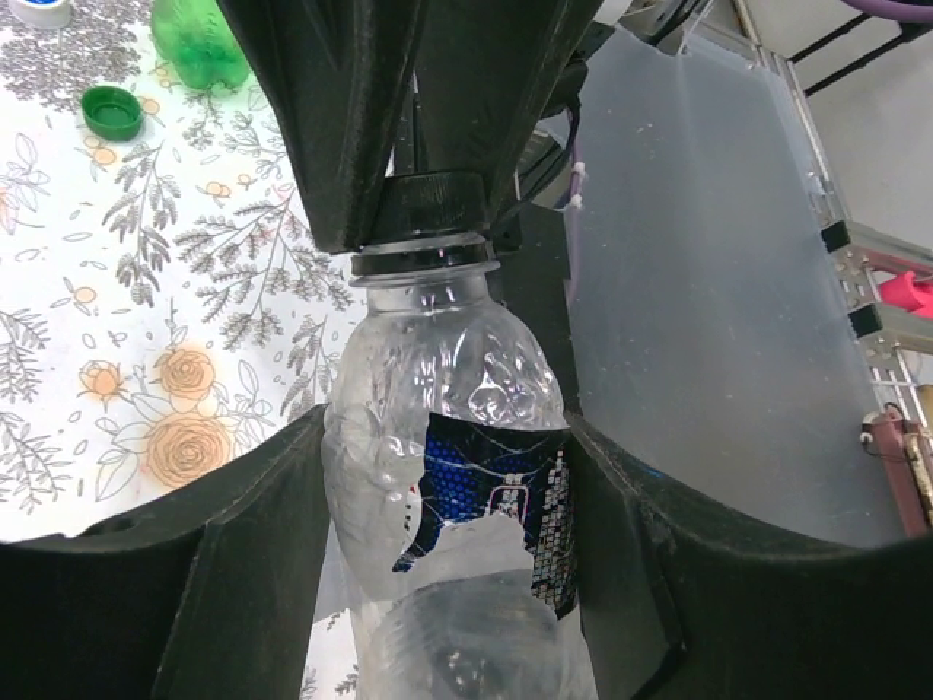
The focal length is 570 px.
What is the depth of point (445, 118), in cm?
11.6
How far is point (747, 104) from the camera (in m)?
0.71
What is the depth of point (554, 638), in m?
0.12
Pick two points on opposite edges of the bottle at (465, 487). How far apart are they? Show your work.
Physical size ≈ 4.9 cm
Edge pixels: (329, 502), (566, 477)
Apparent size = √((566 − 329)² + (502 − 477)²) = 238 px
